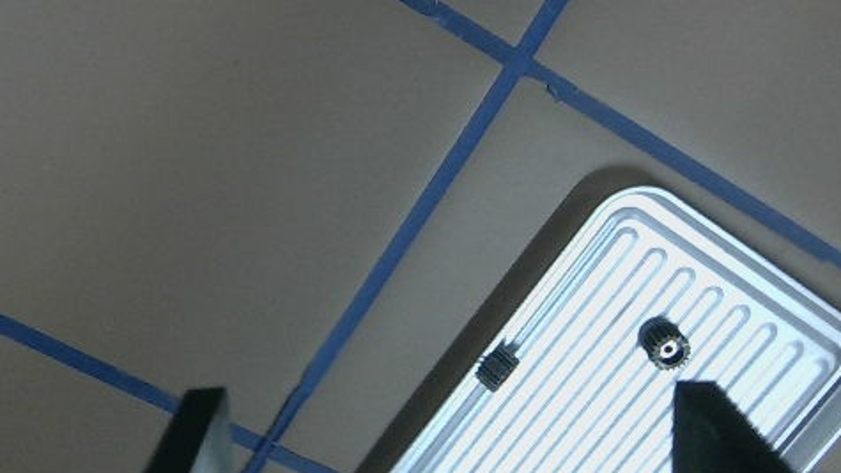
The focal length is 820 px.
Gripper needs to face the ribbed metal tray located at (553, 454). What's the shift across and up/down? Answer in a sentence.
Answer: The alignment correction needed for the ribbed metal tray in the gripper's own frame is 75 mm right and 152 mm down.
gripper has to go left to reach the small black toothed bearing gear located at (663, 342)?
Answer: no
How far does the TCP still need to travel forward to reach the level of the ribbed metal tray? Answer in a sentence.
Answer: Looking down the gripper's axis, the fingertips are behind the ribbed metal tray by 266 mm.
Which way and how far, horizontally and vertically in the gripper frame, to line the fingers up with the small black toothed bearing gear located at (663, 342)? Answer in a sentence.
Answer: The alignment correction needed for the small black toothed bearing gear located at (663, 342) in the gripper's frame is 128 mm right and 85 mm down.
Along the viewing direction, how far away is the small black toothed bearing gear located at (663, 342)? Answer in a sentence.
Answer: The small black toothed bearing gear located at (663, 342) sits 422 mm from the camera.
